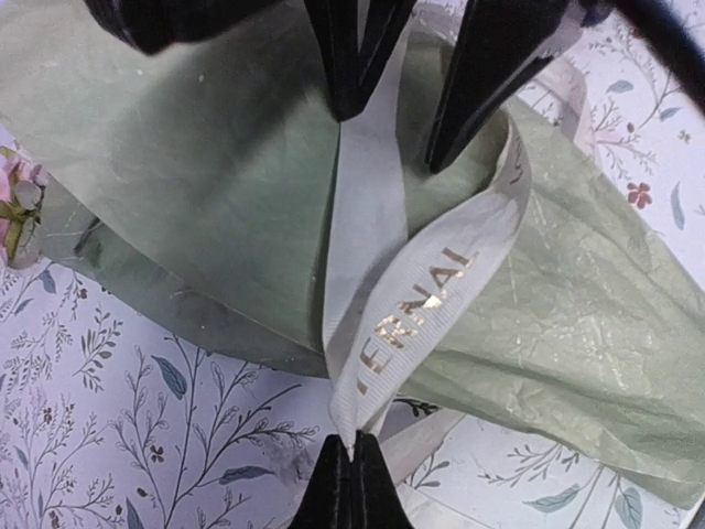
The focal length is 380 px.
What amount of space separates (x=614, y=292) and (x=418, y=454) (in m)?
0.110

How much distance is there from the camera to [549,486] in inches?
5.42

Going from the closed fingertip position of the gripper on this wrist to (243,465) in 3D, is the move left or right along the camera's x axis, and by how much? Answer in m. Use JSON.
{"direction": "left", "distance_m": 0.056}

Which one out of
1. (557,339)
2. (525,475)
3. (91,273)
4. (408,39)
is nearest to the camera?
(557,339)

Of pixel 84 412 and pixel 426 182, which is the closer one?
pixel 426 182

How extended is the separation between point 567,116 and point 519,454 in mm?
191

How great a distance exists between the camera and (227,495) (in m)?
0.171

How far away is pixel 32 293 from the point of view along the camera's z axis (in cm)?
25.7

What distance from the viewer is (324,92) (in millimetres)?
154

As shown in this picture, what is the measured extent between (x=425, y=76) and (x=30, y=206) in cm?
23.9

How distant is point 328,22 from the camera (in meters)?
0.112

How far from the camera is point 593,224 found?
12.8 cm

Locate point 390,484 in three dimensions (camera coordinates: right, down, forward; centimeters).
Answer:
(0.9, 4.7, 6.8)

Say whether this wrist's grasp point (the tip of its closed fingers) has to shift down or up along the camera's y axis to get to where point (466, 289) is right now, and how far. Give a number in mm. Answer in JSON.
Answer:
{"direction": "up", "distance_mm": 44}

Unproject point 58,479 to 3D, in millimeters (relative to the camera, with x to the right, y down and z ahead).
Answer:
(-226, 172, 196)

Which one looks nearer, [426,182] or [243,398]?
[426,182]

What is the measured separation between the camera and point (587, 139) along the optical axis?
183 millimetres

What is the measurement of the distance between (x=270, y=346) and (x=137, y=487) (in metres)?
0.154

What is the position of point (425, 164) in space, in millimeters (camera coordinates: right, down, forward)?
(32, -39, 150)

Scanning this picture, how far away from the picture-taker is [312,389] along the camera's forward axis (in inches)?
7.08

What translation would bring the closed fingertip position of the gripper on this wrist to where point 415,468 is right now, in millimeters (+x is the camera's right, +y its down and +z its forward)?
(31, 47, 63)

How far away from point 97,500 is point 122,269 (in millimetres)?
169

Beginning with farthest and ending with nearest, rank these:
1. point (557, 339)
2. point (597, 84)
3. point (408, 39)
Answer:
point (597, 84) → point (408, 39) → point (557, 339)

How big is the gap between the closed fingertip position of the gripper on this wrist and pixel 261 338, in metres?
0.069

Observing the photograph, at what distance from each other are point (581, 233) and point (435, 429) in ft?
0.351

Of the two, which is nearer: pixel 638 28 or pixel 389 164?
pixel 389 164

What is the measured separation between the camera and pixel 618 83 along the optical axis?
0.189 metres
